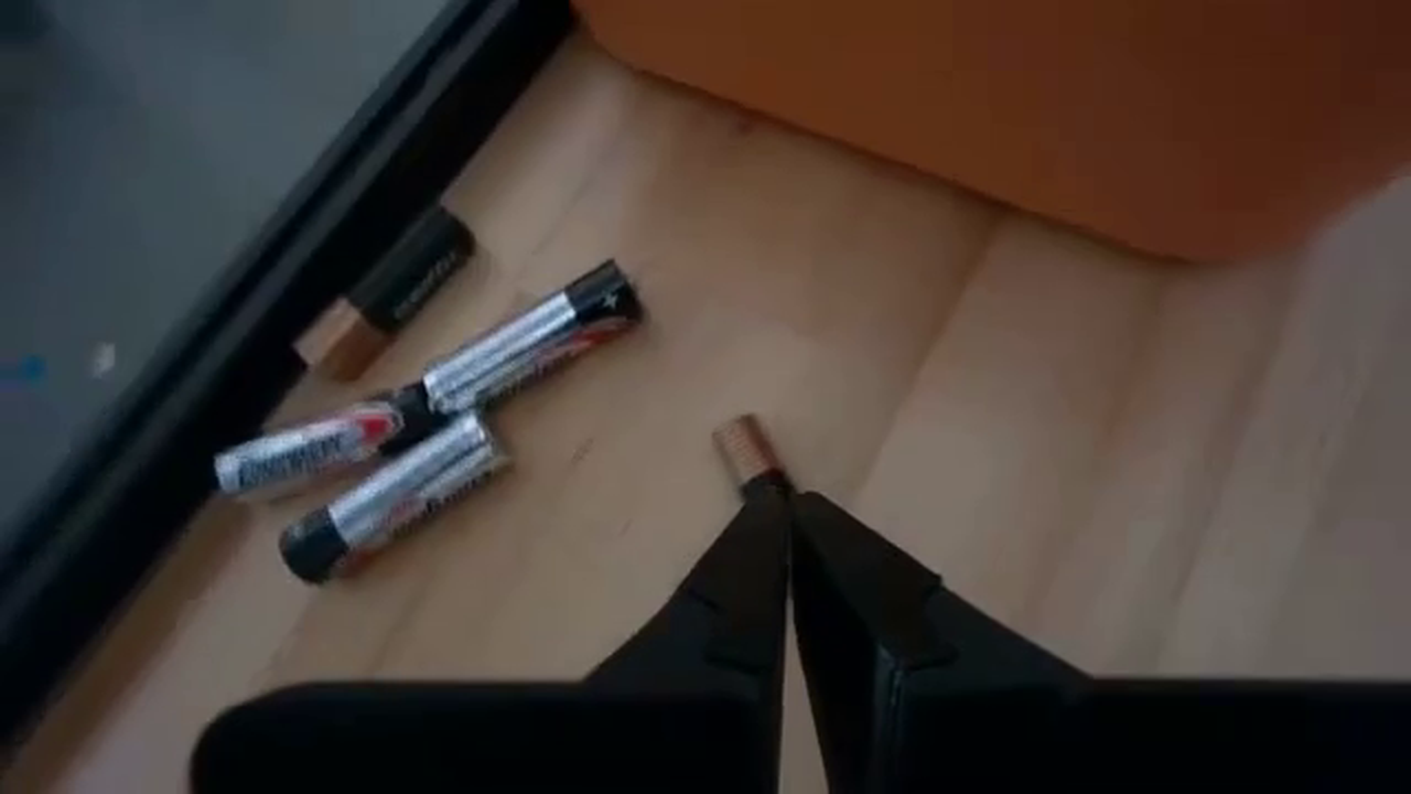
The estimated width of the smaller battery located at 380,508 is 13 mm.
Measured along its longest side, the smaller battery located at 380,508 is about 48 mm.
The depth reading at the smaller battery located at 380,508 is 144 mm.
